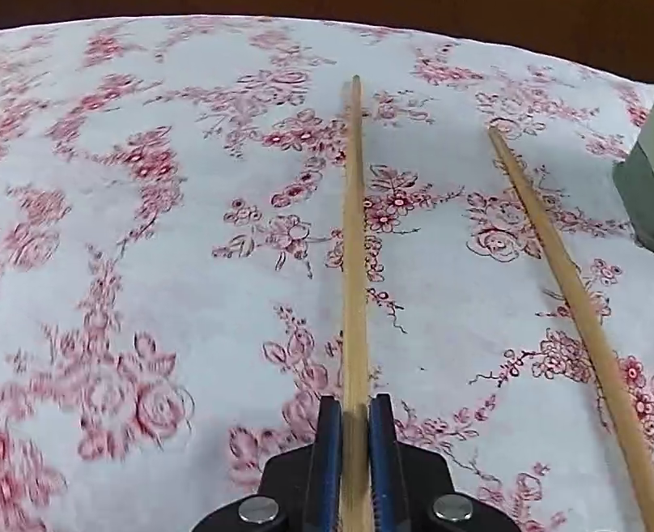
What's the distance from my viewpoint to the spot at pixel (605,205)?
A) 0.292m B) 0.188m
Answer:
B
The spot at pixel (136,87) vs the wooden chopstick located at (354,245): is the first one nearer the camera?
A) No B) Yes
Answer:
A
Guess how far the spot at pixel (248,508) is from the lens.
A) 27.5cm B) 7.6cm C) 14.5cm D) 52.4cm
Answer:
B
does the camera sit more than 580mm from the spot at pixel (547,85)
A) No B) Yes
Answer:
A
